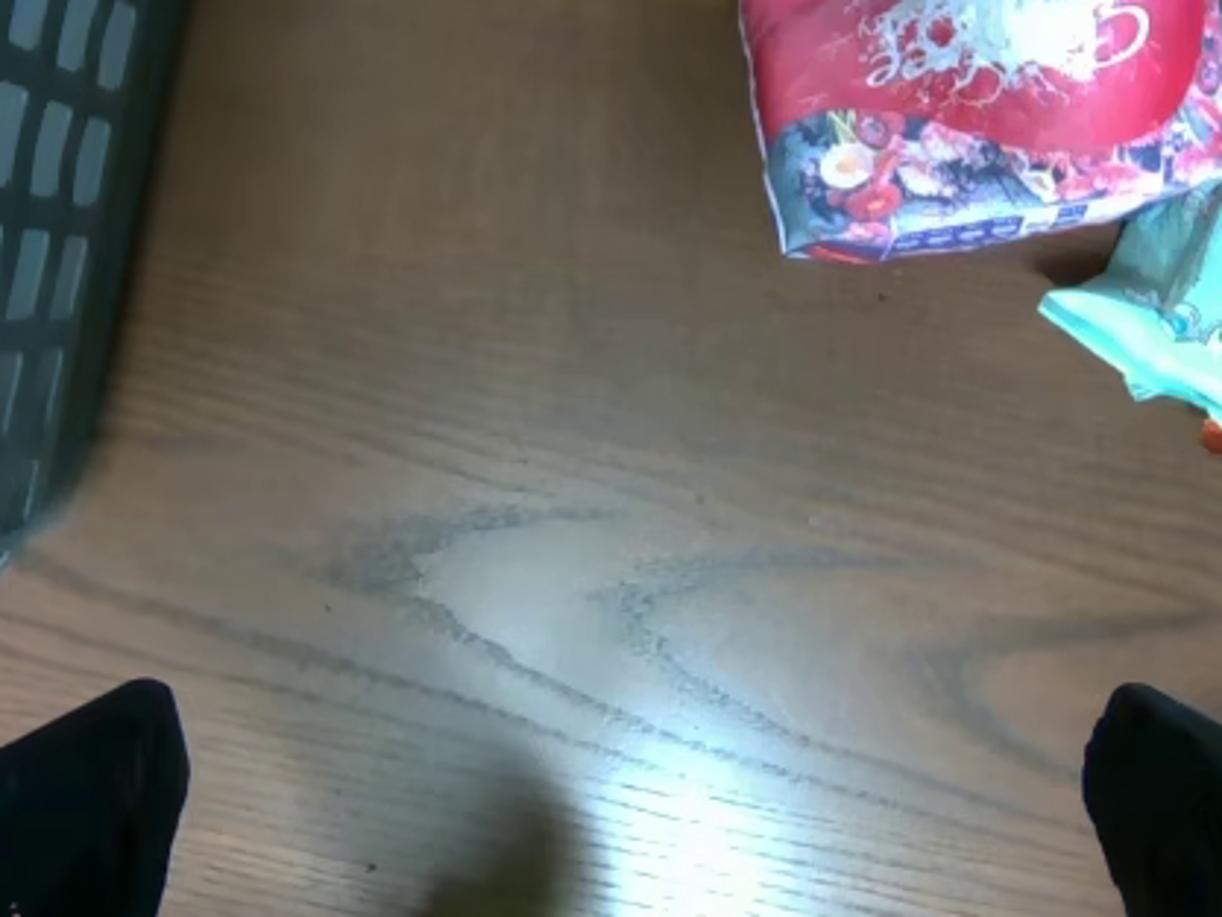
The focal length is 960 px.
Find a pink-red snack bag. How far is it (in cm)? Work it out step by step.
Position in the image: (994, 98)
Edges: (754, 74), (1220, 16)
Size in the image = √((1220 − 754)² + (74 − 16)²) = 470 px
True size ≈ 13.2 cm
Distance from the camera = focal length × true size / size in the image = 960 × 13.2 / 470 = 27.0 cm
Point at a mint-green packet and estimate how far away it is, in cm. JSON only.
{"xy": [1202, 312], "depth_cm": 27.9}
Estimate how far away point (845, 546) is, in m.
0.336
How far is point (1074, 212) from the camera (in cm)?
27.5
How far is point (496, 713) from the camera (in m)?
0.347
